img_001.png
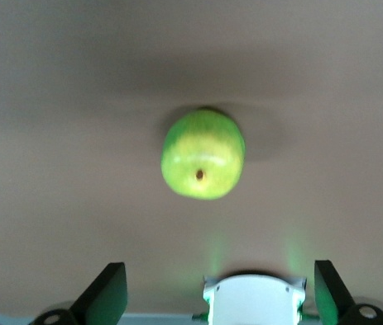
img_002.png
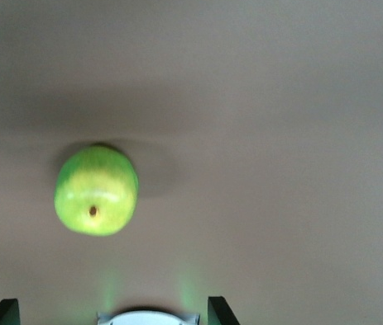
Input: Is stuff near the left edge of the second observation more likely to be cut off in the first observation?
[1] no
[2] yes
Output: [1] no
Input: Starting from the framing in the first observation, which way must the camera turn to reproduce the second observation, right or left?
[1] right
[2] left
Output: [1] right
